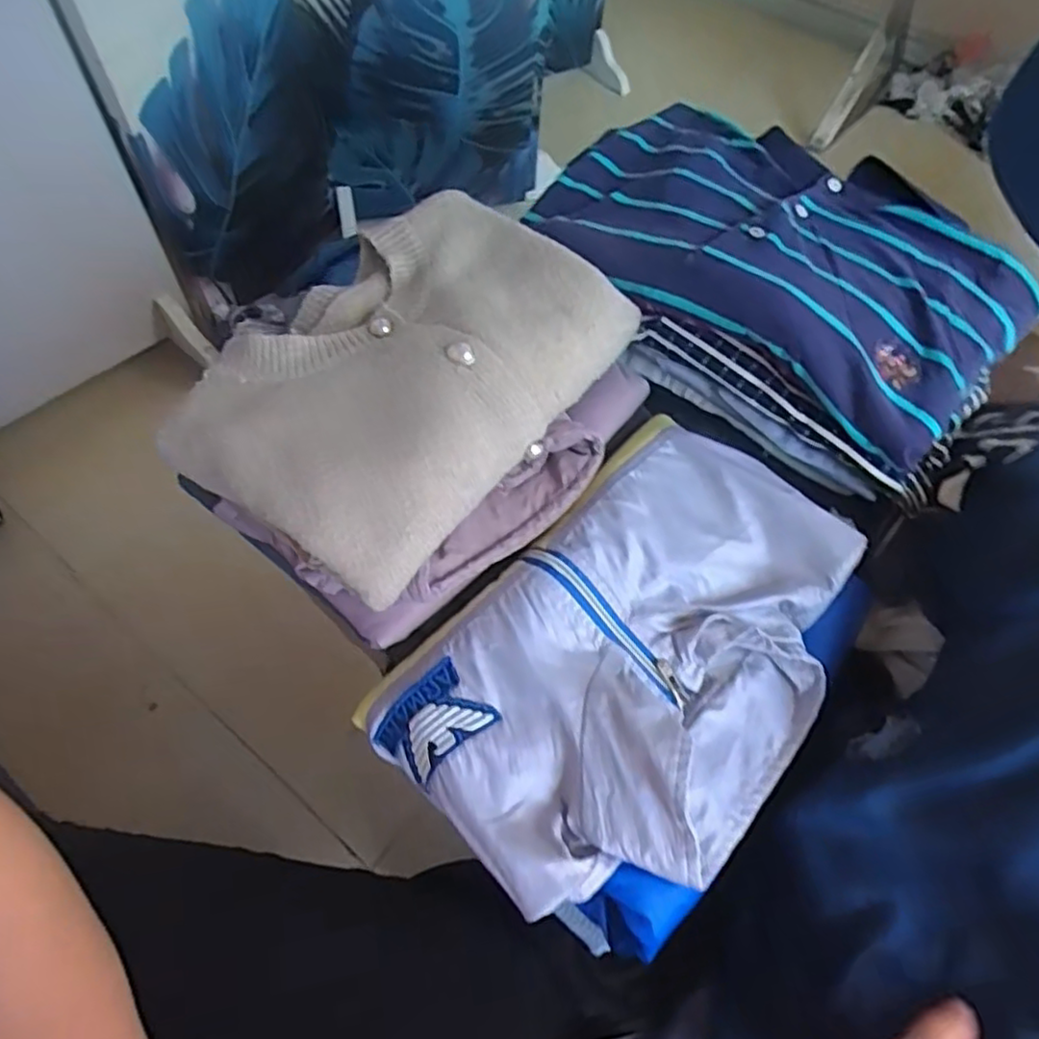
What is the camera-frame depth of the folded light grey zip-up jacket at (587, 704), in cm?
41.6
